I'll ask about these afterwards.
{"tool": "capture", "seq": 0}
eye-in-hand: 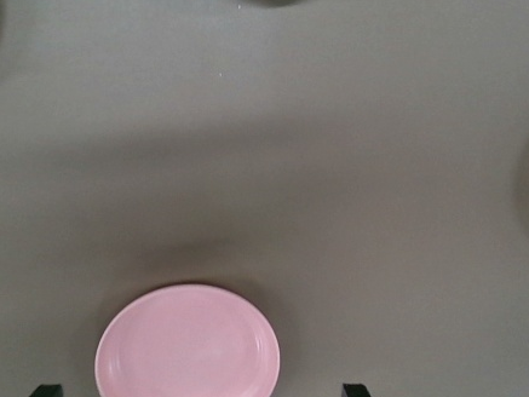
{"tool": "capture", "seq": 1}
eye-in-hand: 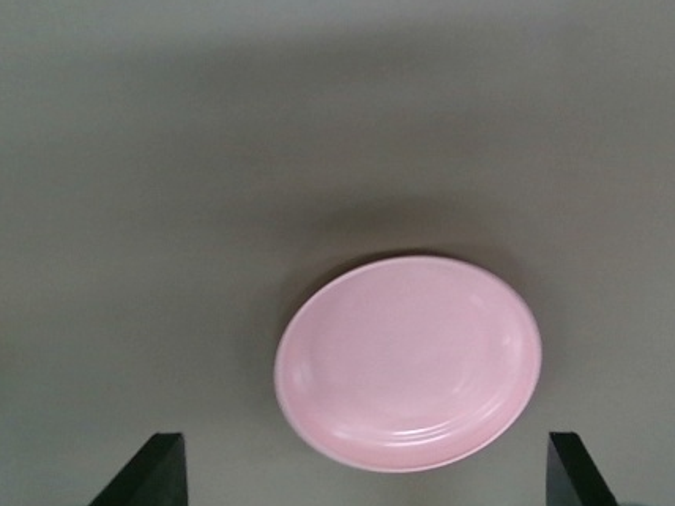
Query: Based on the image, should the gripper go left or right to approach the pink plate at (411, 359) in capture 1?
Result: Right.
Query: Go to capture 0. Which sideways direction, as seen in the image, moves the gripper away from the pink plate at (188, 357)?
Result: Right.
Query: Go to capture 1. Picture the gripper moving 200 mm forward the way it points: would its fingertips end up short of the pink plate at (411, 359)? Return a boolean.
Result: True
